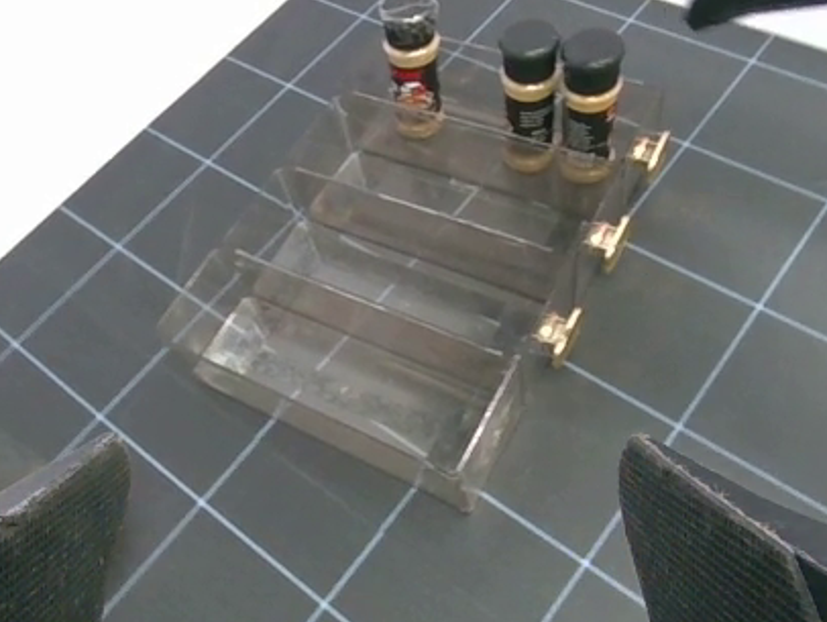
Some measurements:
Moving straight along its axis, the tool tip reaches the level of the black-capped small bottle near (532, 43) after 41.0 cm.
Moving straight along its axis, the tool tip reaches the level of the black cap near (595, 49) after 39.6 cm.
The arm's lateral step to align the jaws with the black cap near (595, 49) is 13.8 cm right.
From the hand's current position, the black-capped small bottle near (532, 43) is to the right.
